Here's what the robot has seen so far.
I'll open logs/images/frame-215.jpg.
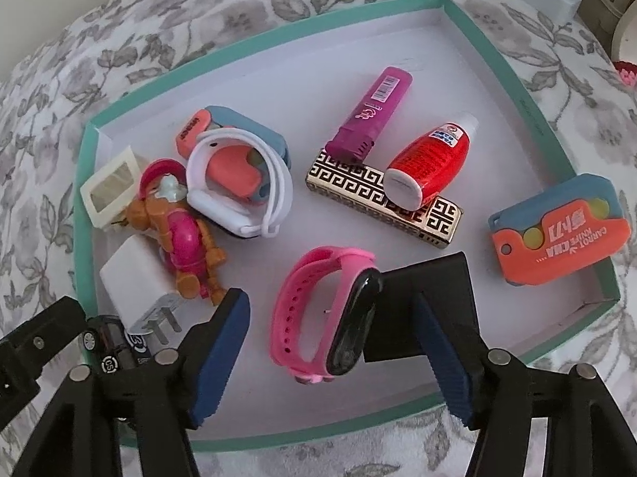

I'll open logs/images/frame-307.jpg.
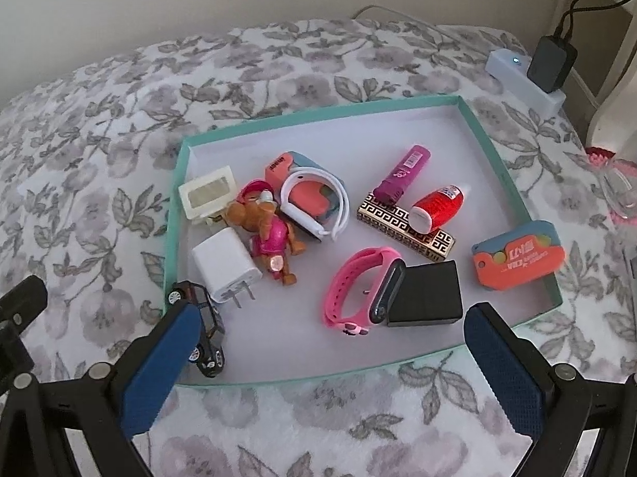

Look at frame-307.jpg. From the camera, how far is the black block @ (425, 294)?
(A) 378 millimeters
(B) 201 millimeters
(B)
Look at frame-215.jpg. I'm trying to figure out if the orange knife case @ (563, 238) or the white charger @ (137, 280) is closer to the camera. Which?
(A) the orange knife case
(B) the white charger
(A)
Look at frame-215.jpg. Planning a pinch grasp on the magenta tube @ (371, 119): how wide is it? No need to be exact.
19 millimeters
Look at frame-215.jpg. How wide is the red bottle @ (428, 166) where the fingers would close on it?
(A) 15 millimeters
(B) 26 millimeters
(B)
